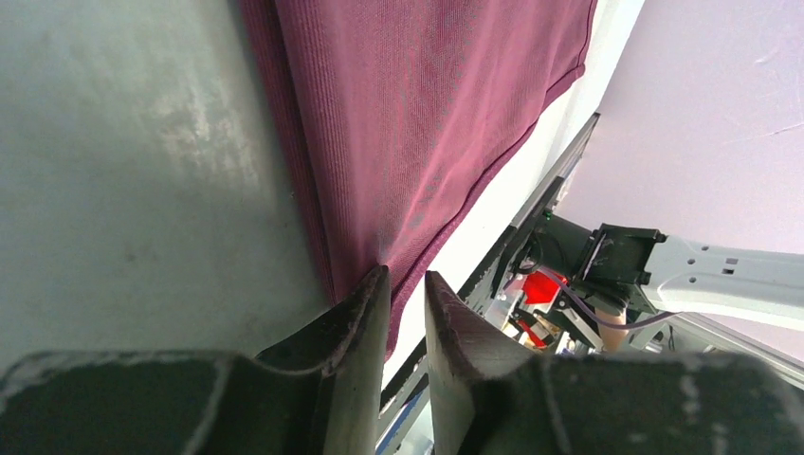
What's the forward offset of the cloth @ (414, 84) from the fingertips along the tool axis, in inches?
0.9
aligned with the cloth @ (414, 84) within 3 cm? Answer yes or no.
No
